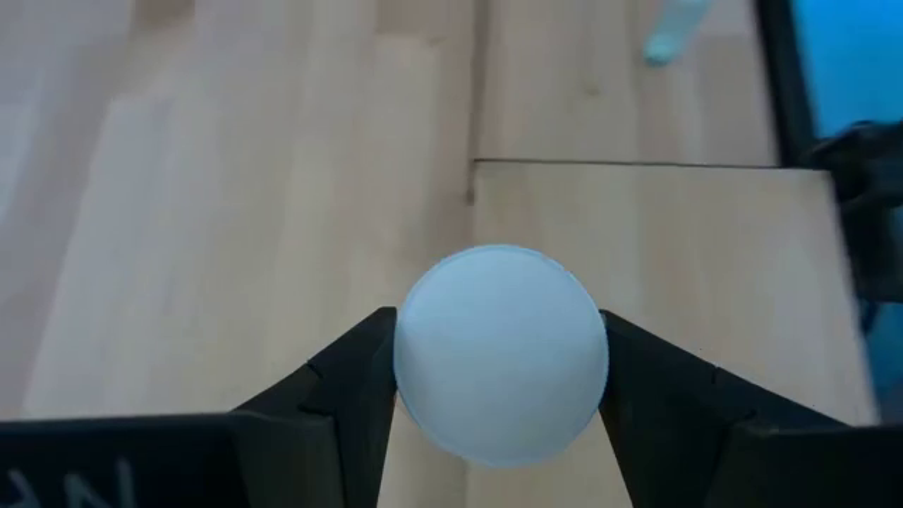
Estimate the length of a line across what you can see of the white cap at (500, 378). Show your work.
Actual size ≈ 4.5 cm
Edges: (500, 246), (500, 466)
Size in pixels = 466 − 246 = 220 px
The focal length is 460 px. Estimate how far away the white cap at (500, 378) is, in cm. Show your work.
Depth = focal length × actual size / size in pixels = 460 × 4.5 / 220 = 9.4 cm
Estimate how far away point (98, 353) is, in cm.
27.9
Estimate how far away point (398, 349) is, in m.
0.097
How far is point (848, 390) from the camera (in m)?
0.224
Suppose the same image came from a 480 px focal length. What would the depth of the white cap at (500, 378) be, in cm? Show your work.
Depth = focal length × actual size / size in pixels = 480 × 4.5 / 220 = 9.8 cm
